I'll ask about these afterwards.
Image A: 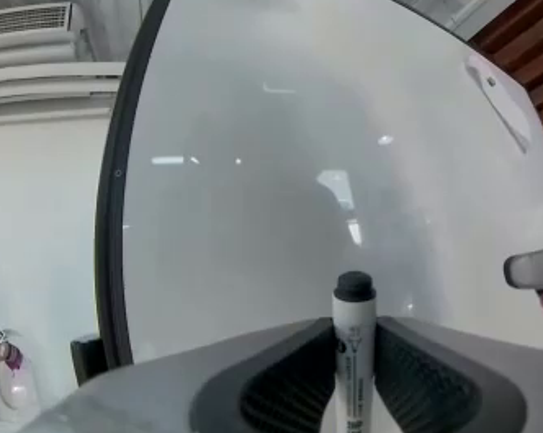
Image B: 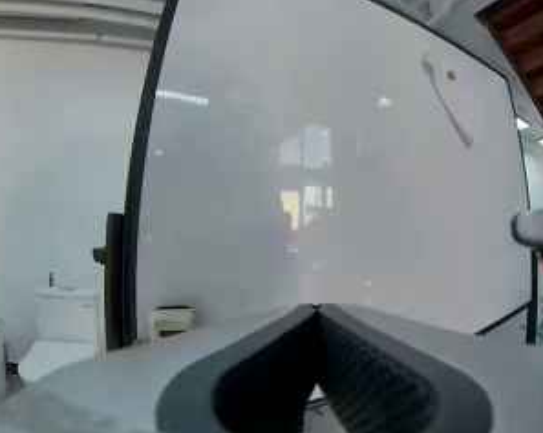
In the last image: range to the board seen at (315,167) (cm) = 47.5
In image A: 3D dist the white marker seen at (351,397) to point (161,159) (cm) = 20.5
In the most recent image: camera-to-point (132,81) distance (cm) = 193.1
